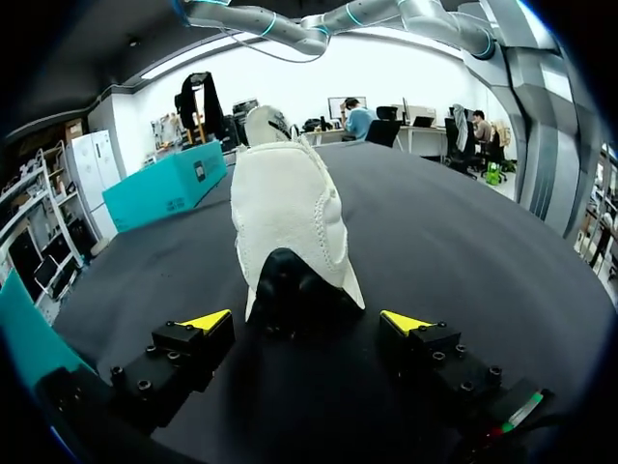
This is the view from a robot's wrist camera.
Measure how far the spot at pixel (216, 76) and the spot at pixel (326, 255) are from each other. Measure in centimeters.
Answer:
Approximately 354 cm
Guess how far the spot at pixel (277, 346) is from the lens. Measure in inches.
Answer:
Approximately 5 in
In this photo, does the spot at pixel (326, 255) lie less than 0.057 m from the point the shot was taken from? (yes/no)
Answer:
No
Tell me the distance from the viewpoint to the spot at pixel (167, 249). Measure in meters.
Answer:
Approximately 0.27 m
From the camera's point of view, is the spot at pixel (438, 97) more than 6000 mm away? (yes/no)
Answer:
No
